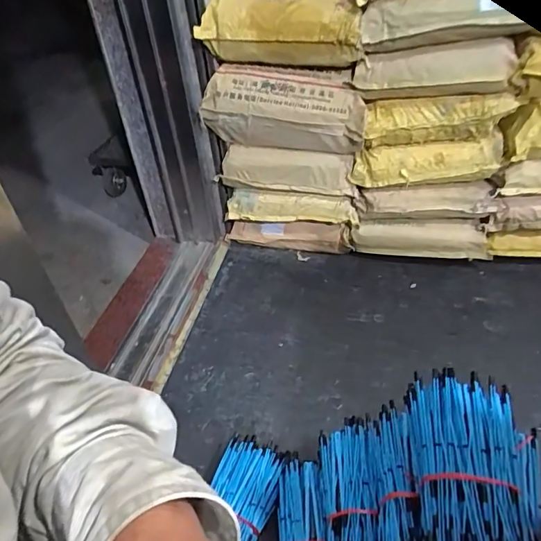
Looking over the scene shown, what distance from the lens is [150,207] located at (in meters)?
1.560

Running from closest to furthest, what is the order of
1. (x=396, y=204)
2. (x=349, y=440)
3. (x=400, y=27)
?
(x=349, y=440)
(x=400, y=27)
(x=396, y=204)

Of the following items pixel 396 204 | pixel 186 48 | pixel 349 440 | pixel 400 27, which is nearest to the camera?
pixel 349 440

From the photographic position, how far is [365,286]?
1.381 meters

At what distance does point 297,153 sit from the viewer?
1343 mm

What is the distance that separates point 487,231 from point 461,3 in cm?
61.1

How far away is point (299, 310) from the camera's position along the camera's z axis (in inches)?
51.90

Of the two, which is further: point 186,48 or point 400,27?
point 186,48

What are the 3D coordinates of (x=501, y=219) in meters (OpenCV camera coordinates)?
(0.669, -0.147, 1.301)

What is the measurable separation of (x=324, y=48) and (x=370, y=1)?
0.479 ft

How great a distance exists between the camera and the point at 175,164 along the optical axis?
1.425m

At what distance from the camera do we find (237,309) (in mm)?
1339

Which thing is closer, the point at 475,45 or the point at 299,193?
the point at 475,45

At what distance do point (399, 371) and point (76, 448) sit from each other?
1.031 m

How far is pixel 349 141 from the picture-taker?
127.0 cm

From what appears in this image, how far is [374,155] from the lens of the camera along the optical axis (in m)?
1.338

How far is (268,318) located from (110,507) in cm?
112.3

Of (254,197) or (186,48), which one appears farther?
(254,197)

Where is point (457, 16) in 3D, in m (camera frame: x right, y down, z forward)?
(0.437, -0.592, 1.051)

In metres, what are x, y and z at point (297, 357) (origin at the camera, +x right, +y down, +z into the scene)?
(0.070, 0.227, 1.174)

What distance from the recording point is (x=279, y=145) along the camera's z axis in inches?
52.45

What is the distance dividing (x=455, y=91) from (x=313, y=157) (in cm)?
41.2

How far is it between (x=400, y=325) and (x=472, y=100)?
2.013 ft
